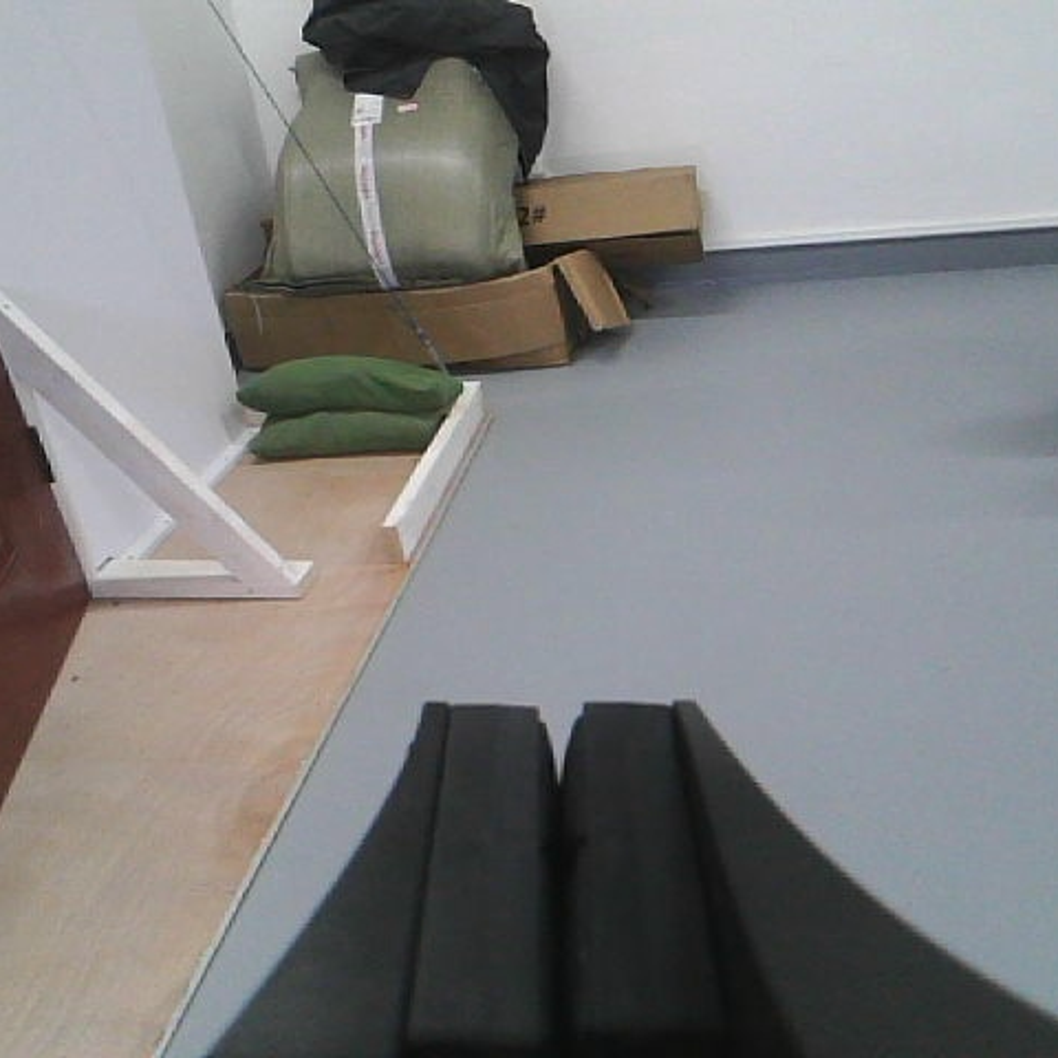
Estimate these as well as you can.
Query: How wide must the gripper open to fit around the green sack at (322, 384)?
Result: For the green sack at (322, 384), the width is 0.4 feet.
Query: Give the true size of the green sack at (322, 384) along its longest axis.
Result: At full length, the green sack at (322, 384) measures close to 1.5 feet.
